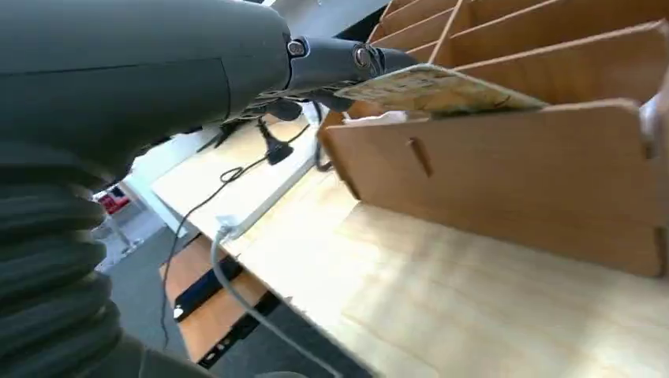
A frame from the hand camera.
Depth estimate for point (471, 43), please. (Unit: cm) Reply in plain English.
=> Looking through the camera, point (471, 43) is about 18 cm away.
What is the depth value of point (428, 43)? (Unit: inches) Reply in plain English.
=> The range from the camera to point (428, 43) is 9 in.
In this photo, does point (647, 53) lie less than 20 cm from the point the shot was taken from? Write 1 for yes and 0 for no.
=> 1
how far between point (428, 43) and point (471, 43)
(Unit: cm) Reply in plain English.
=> From point (428, 43) to point (471, 43) it is 5 cm.
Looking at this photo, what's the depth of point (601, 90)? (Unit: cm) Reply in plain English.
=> In camera coordinates, point (601, 90) has a depth of 12 cm.
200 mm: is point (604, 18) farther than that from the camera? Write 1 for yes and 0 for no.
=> 0
